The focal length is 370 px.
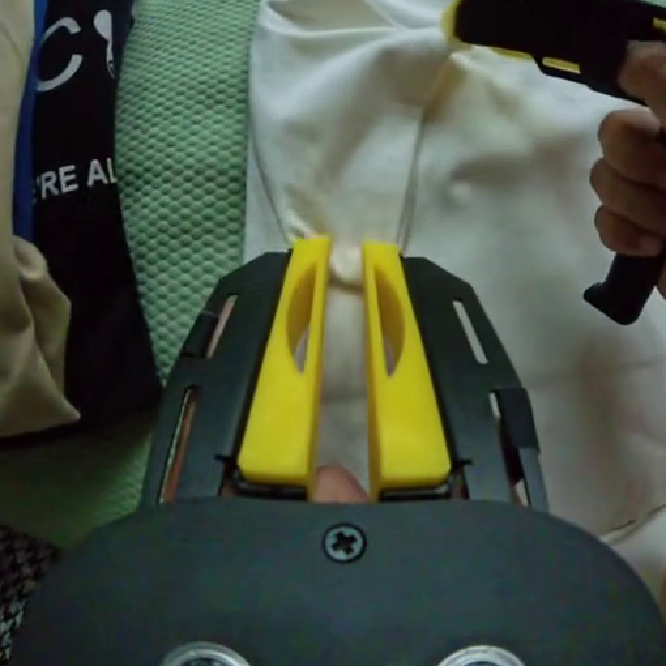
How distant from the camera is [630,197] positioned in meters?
0.11

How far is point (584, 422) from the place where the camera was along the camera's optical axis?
20.0 centimetres

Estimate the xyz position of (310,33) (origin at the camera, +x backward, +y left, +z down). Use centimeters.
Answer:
(-19.7, 1.9, -20.4)

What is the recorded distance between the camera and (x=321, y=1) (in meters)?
0.19

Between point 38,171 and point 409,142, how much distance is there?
0.23 metres

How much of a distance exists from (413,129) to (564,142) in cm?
11.4

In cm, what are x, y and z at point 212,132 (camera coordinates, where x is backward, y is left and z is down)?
(-20.9, 8.2, -12.9)

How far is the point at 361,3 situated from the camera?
202 millimetres

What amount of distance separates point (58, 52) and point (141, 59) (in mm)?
101

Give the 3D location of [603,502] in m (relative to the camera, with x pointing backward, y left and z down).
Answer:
(-0.196, -0.179, 0.124)

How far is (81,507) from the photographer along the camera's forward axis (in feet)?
0.74

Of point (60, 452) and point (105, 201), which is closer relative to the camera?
point (105, 201)

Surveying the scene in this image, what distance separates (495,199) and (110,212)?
23.4 centimetres

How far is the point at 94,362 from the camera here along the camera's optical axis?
18.0cm

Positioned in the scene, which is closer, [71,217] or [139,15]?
[71,217]

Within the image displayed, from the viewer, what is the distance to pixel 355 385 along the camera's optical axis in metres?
0.21

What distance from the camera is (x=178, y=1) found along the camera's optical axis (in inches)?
8.42

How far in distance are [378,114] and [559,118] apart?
138 millimetres

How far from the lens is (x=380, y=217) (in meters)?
0.21

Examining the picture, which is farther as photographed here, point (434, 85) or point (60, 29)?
point (434, 85)

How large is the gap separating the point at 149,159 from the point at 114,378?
0.14 meters
